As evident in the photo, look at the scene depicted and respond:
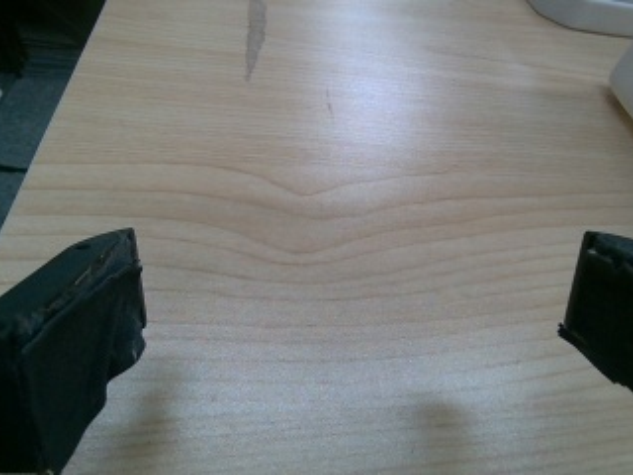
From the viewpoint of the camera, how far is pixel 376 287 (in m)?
0.131

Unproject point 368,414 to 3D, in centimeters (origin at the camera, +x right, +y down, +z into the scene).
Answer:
(1.3, 4.5, 10.8)

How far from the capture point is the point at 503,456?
0.107m

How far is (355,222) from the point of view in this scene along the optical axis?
0.147m

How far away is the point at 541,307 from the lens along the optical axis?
137mm

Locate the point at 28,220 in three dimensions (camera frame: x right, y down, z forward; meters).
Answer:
(-0.086, -0.005, 0.127)

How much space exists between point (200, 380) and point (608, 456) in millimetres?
107

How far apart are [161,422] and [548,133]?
0.643 feet

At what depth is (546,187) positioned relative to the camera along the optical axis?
174 mm

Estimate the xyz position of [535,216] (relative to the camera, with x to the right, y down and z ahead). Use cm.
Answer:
(8.2, -0.8, 16.3)

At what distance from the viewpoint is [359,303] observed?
0.127m

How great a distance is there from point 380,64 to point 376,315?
0.140 m

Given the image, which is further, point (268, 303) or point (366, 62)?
point (366, 62)

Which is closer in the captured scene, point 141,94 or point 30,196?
point 30,196

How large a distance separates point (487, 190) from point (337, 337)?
0.090m

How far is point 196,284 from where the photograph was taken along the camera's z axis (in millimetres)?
123

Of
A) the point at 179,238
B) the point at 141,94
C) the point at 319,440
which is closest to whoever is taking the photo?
the point at 319,440

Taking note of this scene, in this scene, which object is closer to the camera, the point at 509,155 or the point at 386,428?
the point at 386,428

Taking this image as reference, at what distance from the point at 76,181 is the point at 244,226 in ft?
0.187

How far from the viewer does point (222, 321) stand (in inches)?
4.60

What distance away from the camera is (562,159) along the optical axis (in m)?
0.187

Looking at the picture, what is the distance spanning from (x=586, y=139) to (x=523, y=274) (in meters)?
0.097

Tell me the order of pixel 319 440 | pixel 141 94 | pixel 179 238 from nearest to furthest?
pixel 319 440 → pixel 179 238 → pixel 141 94
